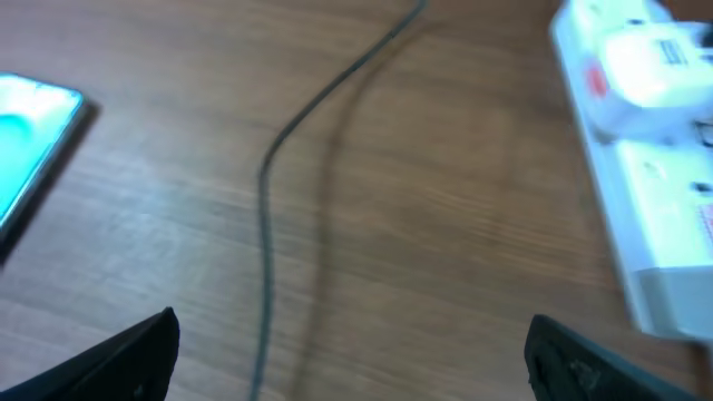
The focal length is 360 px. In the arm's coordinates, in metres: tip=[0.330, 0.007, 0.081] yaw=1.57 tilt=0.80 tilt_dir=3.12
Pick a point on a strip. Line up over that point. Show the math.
Strip: at (652, 224)
Going straight down, the gripper lands at: (351, 335)
Gap right in the picture: about 0.149 m
Gap up in the picture: about 0.051 m
Picture right, in the arm's axes = (cos(yaw), sin(yaw)) = (cos(1.57), sin(1.57)) = (0.001, 1.000)
Picture up, in the arm's axes = (-sin(yaw), cos(yaw)) = (-1.000, 0.001)
Move = gap right * picture right + gap up * picture up = 0.149 * (0.001, 1.000) + 0.051 * (-1.000, 0.001) = (-0.051, 0.149) m
Goal = tip + move = (0.330, 0.007) + (-0.051, 0.149) = (0.279, 0.156) m
Length of the move = sqrt((-0.051)^2 + 0.149^2) = 0.157 m
Lined up before moving (within 0.02 m)? 0.157 >= 0.02, so no
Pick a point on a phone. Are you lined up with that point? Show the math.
Phone: at (28, 138)
Going straight down, the gripper lands at: (351, 335)
Gap right in the picture: about -0.192 m
Gap up in the picture: about 0.108 m
Picture right, in the arm's axes = (cos(yaw), sin(yaw)) = (cos(1.57), sin(1.57)) = (0.001, 1.000)
Picture up, in the arm's axes = (-sin(yaw), cos(yaw)) = (-1.000, 0.001)
Move = gap right * picture right + gap up * picture up = -0.192 * (0.001, 1.000) + 0.108 * (-1.000, 0.001) = (-0.108, -0.192) m
Goal = tip + move = (0.330, 0.007) + (-0.108, -0.192) = (0.222, -0.185) m
Length of the move = sqrt((-0.108)^2 + (-0.192)^2) = 0.220 m
Lined up (within 0.02 m)? 0.220 >= 0.02, so no
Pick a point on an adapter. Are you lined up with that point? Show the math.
Adapter: at (652, 60)
Going straight down, the gripper lands at: (351, 335)
Gap right in the picture: about 0.143 m
Gap up in the picture: about 0.122 m
Picture right, in the arm's axes = (cos(yaw), sin(yaw)) = (cos(1.57), sin(1.57)) = (0.001, 1.000)
Picture up, in the arm's axes = (-sin(yaw), cos(yaw)) = (-1.000, 0.001)
Move = gap right * picture right + gap up * picture up = 0.143 * (0.001, 1.000) + 0.122 * (-1.000, 0.001) = (-0.122, 0.143) m
Goal = tip + move = (0.330, 0.007) + (-0.122, 0.143) = (0.208, 0.150) m
Length of the move = sqrt((-0.122)^2 + 0.143^2) = 0.188 m
Lined up (within 0.02 m)? 0.188 >= 0.02, so no
